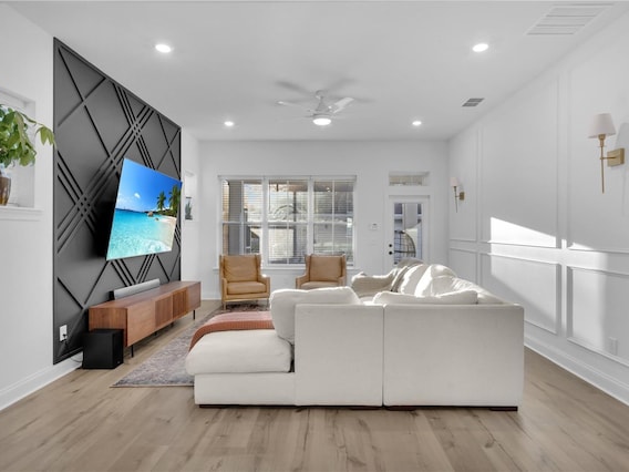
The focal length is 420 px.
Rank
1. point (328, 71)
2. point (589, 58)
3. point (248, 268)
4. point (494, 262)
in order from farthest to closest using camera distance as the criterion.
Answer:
1. point (248, 268)
2. point (494, 262)
3. point (328, 71)
4. point (589, 58)

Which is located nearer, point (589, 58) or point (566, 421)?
point (566, 421)

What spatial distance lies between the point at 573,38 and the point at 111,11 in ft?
11.9

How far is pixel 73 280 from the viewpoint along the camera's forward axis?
12.5ft

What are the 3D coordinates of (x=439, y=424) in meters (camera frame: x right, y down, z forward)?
(0.78, 1.18, 2.63)

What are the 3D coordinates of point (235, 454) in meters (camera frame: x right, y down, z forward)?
(-0.43, 1.18, 2.30)

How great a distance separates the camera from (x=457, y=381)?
9.23 feet

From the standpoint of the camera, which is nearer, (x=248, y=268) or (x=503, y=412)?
(x=503, y=412)

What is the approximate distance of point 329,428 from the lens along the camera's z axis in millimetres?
2600

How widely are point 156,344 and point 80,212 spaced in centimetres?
157

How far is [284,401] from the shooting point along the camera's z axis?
113 inches

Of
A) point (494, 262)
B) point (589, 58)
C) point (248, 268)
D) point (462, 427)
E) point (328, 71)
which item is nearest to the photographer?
point (462, 427)

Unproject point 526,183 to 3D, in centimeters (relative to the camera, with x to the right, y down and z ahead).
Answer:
(230, -57, 452)

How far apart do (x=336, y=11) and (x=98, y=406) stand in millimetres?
3269

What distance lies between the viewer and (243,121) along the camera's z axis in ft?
20.0

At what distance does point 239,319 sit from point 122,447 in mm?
1171

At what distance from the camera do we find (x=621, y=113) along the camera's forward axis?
10.0 feet

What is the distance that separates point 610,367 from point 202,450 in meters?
2.99

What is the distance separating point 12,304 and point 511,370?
3.50m

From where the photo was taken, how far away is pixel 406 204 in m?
7.56

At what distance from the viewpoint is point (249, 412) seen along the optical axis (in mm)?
2837

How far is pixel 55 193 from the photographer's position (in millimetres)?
3572

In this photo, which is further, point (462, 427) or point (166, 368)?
point (166, 368)
